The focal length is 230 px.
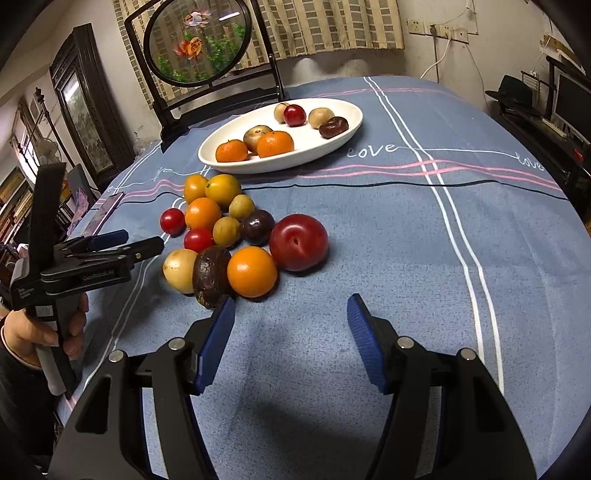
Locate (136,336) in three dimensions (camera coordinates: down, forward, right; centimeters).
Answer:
(8.8, 15.8, -14.3)

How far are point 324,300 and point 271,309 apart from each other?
0.120 ft

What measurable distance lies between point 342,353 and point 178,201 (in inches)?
10.61

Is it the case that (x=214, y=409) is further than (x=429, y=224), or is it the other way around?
(x=429, y=224)

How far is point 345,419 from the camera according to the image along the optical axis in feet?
0.308

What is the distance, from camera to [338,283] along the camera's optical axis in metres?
0.154

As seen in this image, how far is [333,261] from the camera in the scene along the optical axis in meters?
0.166

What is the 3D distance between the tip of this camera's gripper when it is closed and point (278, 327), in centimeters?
2.6

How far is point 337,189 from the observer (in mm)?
219

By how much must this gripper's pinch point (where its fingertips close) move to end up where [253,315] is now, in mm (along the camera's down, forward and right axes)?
(16, 22, -28)

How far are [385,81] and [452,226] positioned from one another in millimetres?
499

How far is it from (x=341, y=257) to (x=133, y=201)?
1.274 feet

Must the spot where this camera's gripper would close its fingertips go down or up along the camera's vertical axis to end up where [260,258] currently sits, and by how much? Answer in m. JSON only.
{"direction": "up", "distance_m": 0.025}

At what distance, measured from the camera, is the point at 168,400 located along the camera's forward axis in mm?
45

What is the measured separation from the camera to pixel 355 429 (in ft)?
0.289

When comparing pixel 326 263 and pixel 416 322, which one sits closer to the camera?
pixel 416 322

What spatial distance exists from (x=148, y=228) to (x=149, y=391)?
0.218m

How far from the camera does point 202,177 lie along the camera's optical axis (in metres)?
0.254

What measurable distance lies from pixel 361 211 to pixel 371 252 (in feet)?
0.145

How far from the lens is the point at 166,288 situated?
0.621ft

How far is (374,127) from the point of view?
289 mm

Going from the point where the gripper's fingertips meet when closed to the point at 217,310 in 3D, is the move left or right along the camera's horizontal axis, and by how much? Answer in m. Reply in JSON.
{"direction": "left", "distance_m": 0.036}

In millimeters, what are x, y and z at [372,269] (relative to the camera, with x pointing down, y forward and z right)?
(20, 154, 57)

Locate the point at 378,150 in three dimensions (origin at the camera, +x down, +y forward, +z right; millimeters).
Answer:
(-110, 246, 104)

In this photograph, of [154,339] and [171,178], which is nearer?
[154,339]

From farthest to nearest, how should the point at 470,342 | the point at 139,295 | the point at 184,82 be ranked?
1. the point at 184,82
2. the point at 139,295
3. the point at 470,342

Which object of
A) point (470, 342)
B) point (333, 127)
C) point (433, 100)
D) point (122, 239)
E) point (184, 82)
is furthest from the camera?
point (184, 82)
